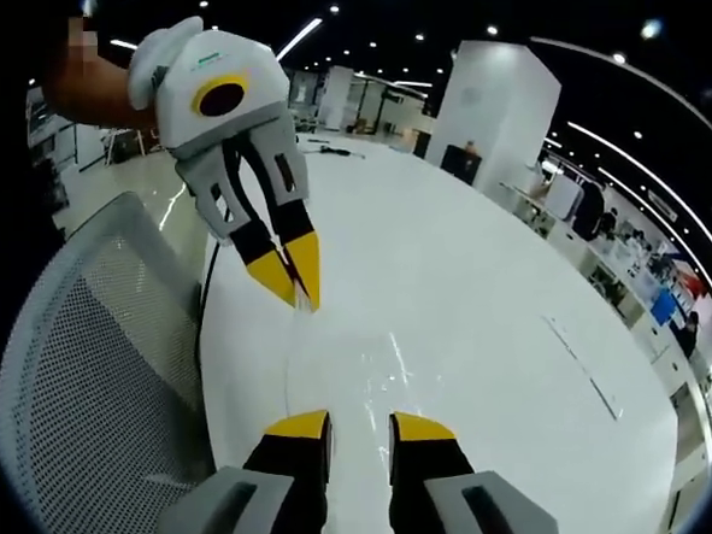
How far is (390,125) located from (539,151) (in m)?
3.793

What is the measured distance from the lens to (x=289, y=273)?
0.518 feet

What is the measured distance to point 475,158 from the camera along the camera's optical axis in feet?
8.036

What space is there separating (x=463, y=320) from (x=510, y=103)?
3014 mm

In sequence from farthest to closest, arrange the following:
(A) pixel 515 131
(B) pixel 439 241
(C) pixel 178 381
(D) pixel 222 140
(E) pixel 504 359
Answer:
(A) pixel 515 131 > (B) pixel 439 241 > (E) pixel 504 359 > (C) pixel 178 381 > (D) pixel 222 140

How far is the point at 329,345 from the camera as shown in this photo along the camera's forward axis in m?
0.271

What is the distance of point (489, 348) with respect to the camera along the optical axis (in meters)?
0.317

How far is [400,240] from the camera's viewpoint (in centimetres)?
51.0

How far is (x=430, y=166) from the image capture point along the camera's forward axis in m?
1.418

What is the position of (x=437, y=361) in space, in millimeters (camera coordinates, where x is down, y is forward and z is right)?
(113, 284, 100)

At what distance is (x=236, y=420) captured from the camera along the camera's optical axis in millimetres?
177

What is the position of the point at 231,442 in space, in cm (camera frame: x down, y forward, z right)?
(14.6, 15.9, -10.7)

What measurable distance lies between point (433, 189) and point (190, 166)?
3.061 ft

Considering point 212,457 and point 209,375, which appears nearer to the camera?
point 212,457

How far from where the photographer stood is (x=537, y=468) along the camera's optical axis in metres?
0.169

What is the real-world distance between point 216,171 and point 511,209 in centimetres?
337.3

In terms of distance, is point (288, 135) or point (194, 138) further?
point (288, 135)

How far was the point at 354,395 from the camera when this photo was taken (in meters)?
0.227

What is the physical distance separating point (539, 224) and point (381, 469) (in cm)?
301.4

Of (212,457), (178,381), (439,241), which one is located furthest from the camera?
(439,241)

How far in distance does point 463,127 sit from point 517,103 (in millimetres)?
798

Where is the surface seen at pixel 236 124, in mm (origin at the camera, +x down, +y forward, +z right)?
(-85, 122, -69)

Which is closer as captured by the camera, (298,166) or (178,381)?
(298,166)
